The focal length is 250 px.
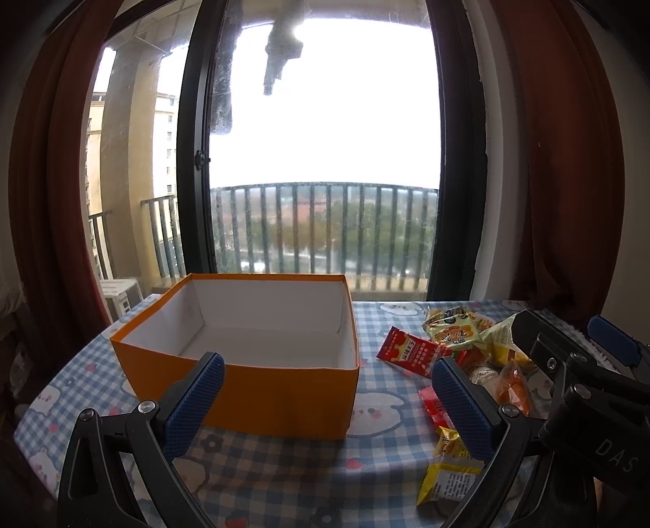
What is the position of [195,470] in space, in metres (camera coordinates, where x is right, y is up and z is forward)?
(-0.143, -0.201, 0.184)

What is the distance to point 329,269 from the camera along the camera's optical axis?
0.717 meters

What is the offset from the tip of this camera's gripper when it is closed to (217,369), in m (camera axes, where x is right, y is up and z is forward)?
(-0.047, -0.002, -0.036)

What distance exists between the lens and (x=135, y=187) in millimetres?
1596

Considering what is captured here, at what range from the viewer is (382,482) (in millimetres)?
189

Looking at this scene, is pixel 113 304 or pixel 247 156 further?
pixel 113 304

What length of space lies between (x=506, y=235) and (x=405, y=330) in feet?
1.392

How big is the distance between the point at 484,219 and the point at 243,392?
2.388 ft

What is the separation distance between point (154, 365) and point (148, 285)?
2352mm

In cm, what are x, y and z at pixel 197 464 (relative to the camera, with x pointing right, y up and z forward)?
(-14.4, -19.8, 19.2)

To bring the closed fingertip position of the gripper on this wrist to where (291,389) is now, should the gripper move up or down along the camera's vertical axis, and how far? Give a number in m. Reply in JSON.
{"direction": "down", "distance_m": 0.063}

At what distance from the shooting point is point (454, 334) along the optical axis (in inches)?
14.86

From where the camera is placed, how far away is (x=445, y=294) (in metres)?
0.734

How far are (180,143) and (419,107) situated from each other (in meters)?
0.713

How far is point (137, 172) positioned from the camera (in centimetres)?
153.3

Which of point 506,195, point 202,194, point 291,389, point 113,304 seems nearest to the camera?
point 291,389

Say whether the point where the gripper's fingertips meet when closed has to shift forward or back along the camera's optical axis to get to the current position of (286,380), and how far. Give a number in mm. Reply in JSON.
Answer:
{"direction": "forward", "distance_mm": 79}

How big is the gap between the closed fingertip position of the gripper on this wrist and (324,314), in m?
0.311

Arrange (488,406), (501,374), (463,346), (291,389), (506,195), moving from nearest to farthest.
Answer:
1. (488,406)
2. (291,389)
3. (501,374)
4. (463,346)
5. (506,195)

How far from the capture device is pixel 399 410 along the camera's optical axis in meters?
0.286

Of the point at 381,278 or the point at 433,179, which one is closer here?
the point at 433,179

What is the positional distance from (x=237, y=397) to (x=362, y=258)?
54.9 centimetres

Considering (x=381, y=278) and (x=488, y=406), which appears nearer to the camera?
(x=488, y=406)

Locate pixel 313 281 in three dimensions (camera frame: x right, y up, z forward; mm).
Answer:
(-26, 3, 424)

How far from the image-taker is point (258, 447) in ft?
0.756

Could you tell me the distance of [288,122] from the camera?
557mm

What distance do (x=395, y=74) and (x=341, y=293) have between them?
615 mm
